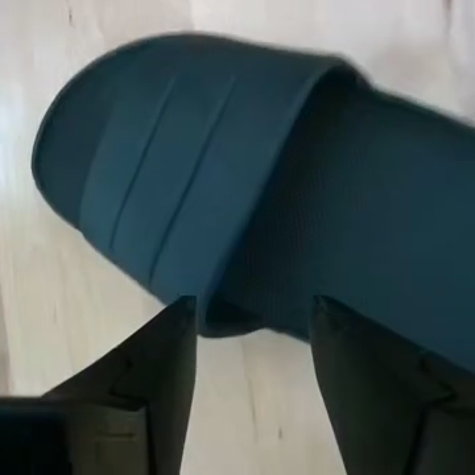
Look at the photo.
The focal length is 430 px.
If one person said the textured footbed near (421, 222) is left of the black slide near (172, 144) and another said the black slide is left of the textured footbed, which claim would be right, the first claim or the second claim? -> the second claim
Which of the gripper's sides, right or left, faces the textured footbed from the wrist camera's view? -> right
